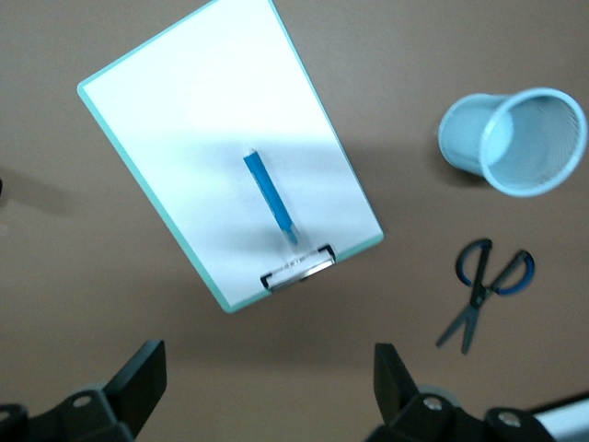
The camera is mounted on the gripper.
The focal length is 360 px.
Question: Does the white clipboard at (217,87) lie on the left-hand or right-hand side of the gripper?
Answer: left

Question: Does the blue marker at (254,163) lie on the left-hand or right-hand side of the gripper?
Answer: left

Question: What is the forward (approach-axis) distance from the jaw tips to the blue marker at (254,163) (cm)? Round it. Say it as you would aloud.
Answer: twenty-three centimetres

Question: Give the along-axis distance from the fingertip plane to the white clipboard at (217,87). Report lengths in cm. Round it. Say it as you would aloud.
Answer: twenty-three centimetres

